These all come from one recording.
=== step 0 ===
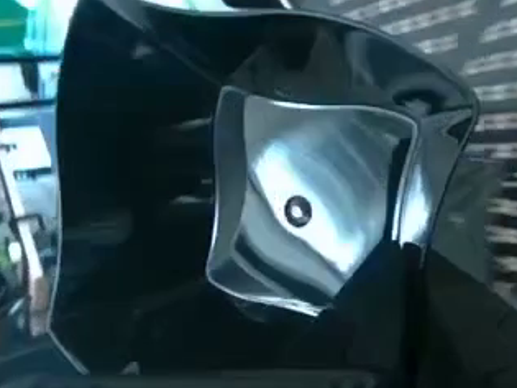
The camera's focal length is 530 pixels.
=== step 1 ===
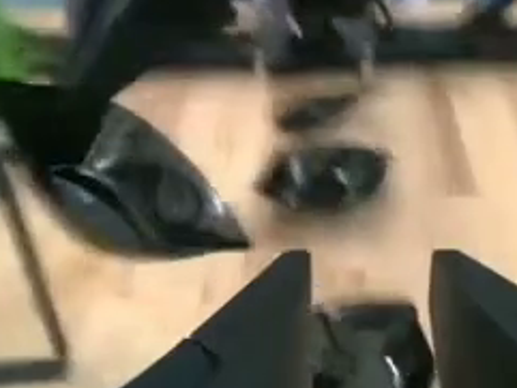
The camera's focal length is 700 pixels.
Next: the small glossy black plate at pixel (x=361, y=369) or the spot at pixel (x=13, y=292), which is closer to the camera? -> the small glossy black plate at pixel (x=361, y=369)
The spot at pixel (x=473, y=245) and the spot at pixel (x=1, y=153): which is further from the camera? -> the spot at pixel (x=473, y=245)
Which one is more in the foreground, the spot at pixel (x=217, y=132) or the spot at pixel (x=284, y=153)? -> the spot at pixel (x=284, y=153)
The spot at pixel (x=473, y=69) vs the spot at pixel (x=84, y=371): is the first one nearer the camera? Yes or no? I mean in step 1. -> no
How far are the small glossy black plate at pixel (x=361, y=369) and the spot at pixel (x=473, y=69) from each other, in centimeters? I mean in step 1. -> 41.9 centimetres
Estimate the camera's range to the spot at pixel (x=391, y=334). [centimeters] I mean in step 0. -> 6.6 centimetres
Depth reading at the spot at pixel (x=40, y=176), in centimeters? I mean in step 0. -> 378.0 centimetres
